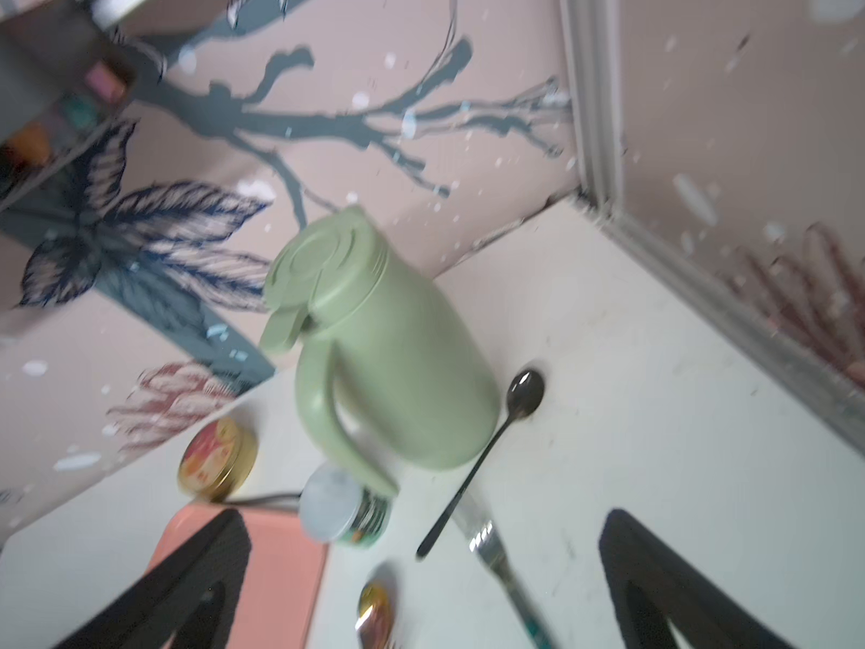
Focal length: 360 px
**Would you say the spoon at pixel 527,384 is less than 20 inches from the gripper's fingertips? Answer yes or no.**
yes

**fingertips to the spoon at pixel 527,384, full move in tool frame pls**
right by 4.2 inches, down by 5.4 inches, forward by 10.0 inches

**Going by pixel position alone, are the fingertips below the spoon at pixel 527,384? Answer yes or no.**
yes

